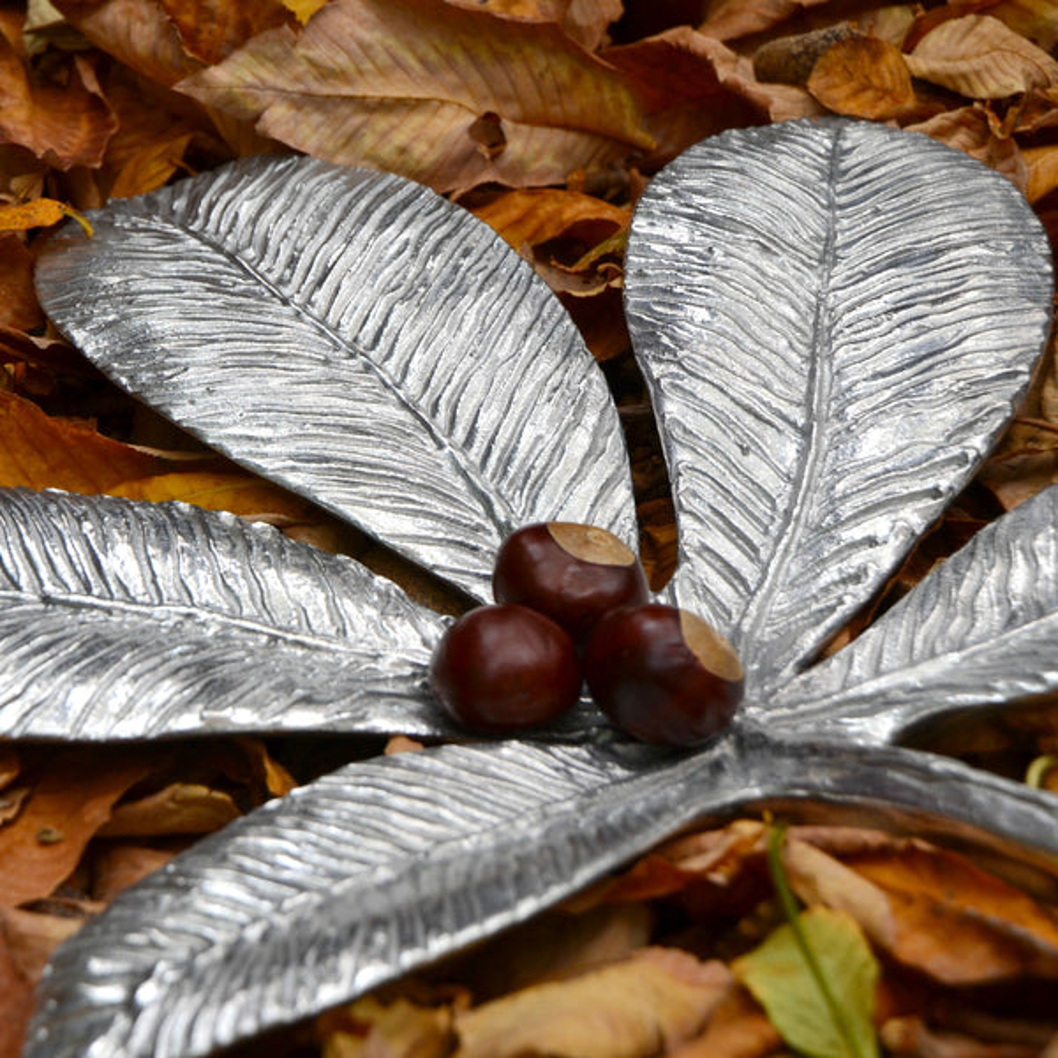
What's the z-distance of the brown buckeye nut at (663, 674) from the camera? Roughly is fine.
394 mm.
I'm wondering how far the brown buckeye nut at (663, 674) is from the cluster of buckeye nut at (582, 642). Roughly is fine.
27 mm.
If I'm looking through this camera, how far away is the cluster of buckeye nut at (582, 642)? Roughly is fine.
417 mm.
the camera and the spot at (637, 683) more than 300 mm apart? Answer yes or no.
Yes.
Determine the additional camera distance of the spot at (1041, 143) over the spot at (556, 700). Roughly is fine.
152 mm.
camera to the spot at (351, 193) distance pls
Roughly is fine.
522 mm.
I'd like to know the distance between the spot at (637, 683) and the spot at (1041, 143). Roughly is fine.
240 mm.
